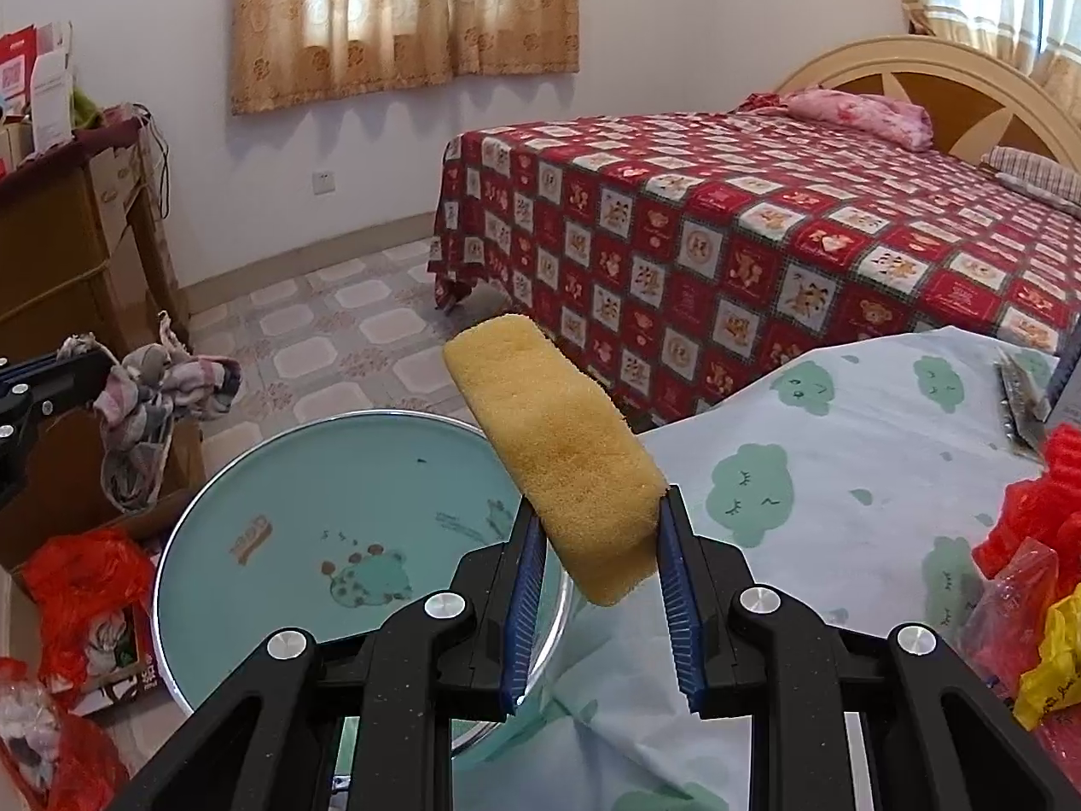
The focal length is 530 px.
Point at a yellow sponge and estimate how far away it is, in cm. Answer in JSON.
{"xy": [555, 442], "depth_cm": 12.0}
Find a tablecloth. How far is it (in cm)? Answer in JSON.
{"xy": [815, 463], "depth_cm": 26.9}
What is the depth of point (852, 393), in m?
0.324
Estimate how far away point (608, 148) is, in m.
1.031
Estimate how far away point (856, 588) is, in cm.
20.4
